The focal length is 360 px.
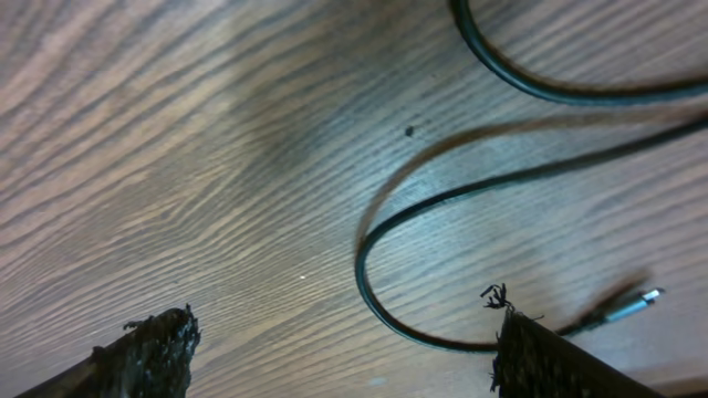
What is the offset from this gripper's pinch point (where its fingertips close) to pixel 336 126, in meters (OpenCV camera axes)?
(-0.005, -0.061, 0.041)

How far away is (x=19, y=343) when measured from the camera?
24.9 centimetres

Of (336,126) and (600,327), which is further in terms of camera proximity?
(600,327)

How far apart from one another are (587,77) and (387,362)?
7.83 inches

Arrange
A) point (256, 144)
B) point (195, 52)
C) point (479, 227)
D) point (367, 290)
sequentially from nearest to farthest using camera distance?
1. point (195, 52)
2. point (256, 144)
3. point (479, 227)
4. point (367, 290)

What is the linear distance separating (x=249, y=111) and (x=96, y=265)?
136 millimetres

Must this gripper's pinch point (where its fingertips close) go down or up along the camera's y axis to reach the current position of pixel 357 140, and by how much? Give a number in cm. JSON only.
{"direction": "up", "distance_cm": 5.7}

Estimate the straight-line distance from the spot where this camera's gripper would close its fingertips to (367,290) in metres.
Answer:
0.099

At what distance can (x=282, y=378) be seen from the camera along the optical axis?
0.261 meters

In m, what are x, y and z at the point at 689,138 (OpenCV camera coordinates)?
(0.124, -0.022, 0.131)

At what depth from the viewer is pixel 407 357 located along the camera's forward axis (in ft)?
0.767

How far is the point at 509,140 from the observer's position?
0.443 ft

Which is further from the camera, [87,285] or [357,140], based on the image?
[87,285]

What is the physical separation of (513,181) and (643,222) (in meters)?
0.065

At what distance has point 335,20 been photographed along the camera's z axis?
0.371ft

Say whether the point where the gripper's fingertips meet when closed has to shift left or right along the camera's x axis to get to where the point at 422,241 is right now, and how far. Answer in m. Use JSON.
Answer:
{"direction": "right", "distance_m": 0.034}

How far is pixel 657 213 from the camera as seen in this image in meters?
0.152

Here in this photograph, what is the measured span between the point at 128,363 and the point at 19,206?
0.520 feet

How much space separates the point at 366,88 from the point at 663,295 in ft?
0.619

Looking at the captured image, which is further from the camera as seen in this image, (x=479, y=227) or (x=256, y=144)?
(x=479, y=227)

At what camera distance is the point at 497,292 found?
189mm

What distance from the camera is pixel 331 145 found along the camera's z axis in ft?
0.461

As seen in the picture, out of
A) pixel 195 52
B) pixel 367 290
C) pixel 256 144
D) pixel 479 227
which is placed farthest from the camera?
pixel 367 290

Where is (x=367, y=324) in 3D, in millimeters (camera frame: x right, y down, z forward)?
(10, 76, 213)

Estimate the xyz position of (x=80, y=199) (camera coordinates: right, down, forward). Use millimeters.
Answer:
(-126, 1, 165)

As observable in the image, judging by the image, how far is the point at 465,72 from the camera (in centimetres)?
12.1

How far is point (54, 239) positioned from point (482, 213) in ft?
0.696
